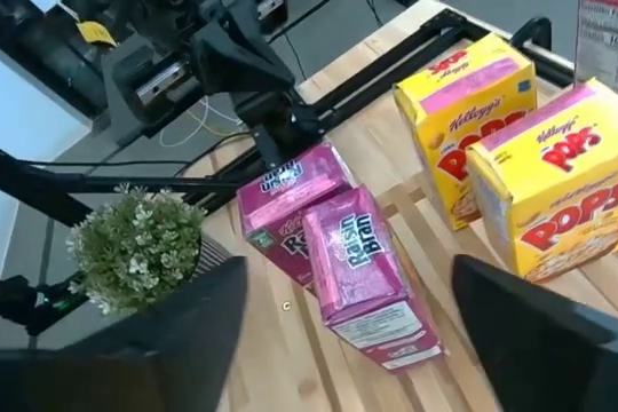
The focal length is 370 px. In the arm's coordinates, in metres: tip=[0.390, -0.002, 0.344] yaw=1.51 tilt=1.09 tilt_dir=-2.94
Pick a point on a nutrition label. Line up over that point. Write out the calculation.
Nutrition label: pixel (604, 18)
Going straight down, the gripper lands at: (456, 390)
Offset right in the image ≈ 0.136 m
Offset up in the image ≈ 0.161 m
Image right, in the arm's axes = (cos(yaw), sin(yaw)) = (cos(1.51), sin(1.51)) = (0.061, 0.998)
Image up, in the arm's axes = (-sin(yaw), cos(yaw)) = (-0.998, 0.061)
Move = offset right * image right + offset up * image up = 0.136 * (0.061, 0.998) + 0.161 * (-0.998, 0.061) = (-0.152, 0.146) m
New position = tip + move = (0.390, -0.002) + (-0.152, 0.146) = (0.238, 0.144) m
Distance to move = sqrt((-0.152)^2 + 0.146^2) = 0.211 m
Lined up before moving (within 0.02 m)? 0.211 >= 0.02, so no
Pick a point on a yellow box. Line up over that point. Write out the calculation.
Yellow box: pixel (473, 93)
Going straight down, the gripper lands at: (456, 390)
Offset right in the image ≈ 0.057 m
Offset up in the image ≈ 0.120 m
Image right, in the arm's axes = (cos(yaw), sin(yaw)) = (cos(1.51), sin(1.51)) = (0.061, 0.998)
Image up, in the arm's axes = (-sin(yaw), cos(yaw)) = (-0.998, 0.061)
Move = offset right * image right + offset up * image up = 0.057 * (0.061, 0.998) + 0.120 * (-0.998, 0.061) = (-0.116, 0.064) m
New position = tip + move = (0.390, -0.002) + (-0.116, 0.064) = (0.274, 0.062) m
Distance to move = sqrt((-0.116)^2 + 0.064^2) = 0.132 m
Lined up before moving (within 0.02 m)? 0.132 >= 0.02, so no
